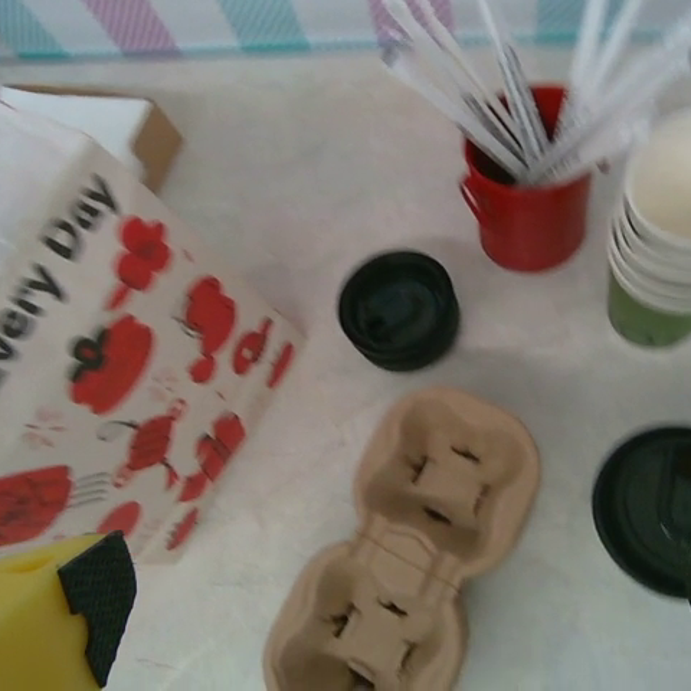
Is the takeout coffee at [684, 504] closer to the right or left edge of the photo? right
If every pixel's x is replaced by the image width minus x, which side of the carrier at [422, 520] does the takeout coffee at [684, 504] land on, right or left? left
